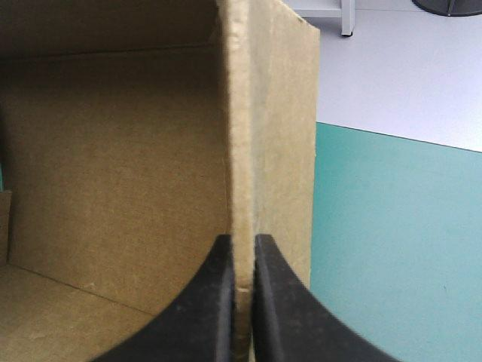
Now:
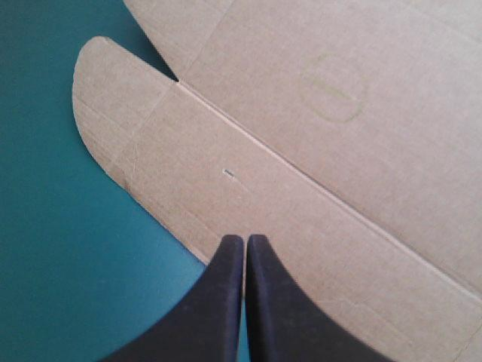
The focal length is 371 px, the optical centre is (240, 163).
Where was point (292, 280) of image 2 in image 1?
on the gripper
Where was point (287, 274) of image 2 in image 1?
on the gripper
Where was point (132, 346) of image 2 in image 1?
on the gripper
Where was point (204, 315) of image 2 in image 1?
on the gripper
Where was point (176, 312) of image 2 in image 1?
on the gripper
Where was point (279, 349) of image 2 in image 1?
on the gripper
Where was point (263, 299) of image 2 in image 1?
on the gripper
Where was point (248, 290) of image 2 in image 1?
on the gripper
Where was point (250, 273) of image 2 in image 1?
on the gripper
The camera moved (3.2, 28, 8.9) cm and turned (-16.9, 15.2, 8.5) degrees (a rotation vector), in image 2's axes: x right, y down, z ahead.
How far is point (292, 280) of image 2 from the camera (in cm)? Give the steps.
Same point in image 1: it moves with the camera, so can't triangulate
Depth by eye ≈ 9.1 cm
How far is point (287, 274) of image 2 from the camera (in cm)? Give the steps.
Same point in image 1: it moves with the camera, so can't triangulate
Depth by eye ≈ 9.3 cm
